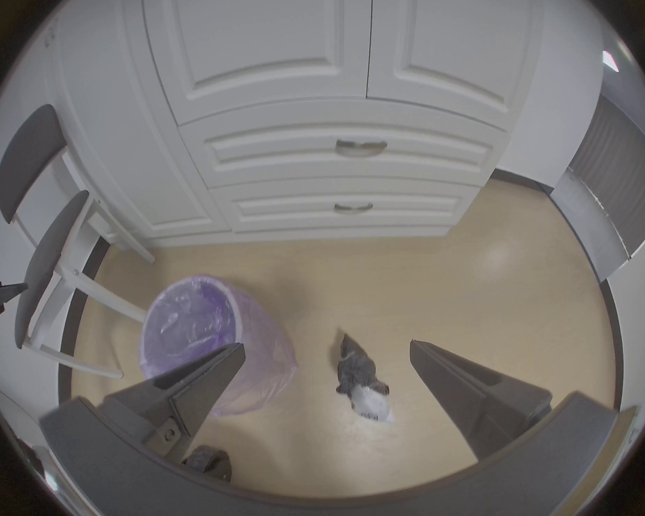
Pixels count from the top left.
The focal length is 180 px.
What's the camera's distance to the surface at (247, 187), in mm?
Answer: 432
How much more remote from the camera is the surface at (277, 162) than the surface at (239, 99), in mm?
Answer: 126
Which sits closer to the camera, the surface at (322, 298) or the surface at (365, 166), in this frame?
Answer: surface at (365, 166)
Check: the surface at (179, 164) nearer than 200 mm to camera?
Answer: nope
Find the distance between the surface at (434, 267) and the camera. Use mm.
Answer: 568
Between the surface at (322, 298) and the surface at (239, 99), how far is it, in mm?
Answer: 527
